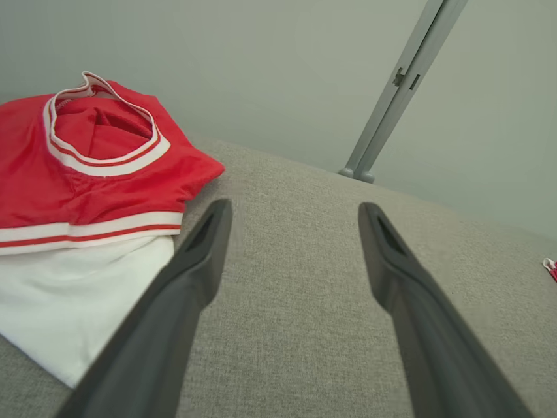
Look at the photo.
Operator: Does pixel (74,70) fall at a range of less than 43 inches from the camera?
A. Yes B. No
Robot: A.
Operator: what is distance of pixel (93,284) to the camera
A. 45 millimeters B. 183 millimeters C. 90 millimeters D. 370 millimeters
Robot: B.
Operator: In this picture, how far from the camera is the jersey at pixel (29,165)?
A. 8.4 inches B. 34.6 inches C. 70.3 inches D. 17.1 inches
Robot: A.
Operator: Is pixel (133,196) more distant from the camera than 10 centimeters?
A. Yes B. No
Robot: A.
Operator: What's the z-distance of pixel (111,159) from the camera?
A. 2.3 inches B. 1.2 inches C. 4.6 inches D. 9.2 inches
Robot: D.
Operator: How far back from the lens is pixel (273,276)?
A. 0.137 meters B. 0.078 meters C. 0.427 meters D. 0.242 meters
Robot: D.
